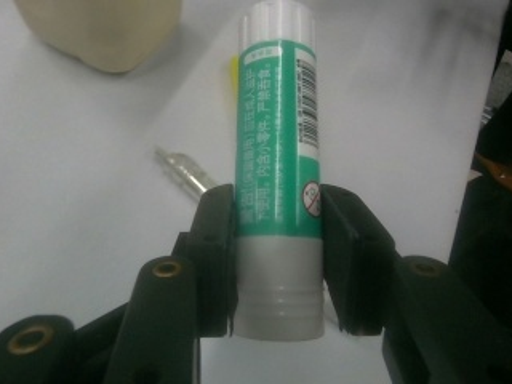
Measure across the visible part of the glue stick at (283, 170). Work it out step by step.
Real span ≈ 2.3 cm
Edges: (237, 170), (319, 170)
Span in the image = 319 - 237 = 82 px
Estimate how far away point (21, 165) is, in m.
0.187
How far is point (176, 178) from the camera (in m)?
0.198
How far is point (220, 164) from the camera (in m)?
0.210
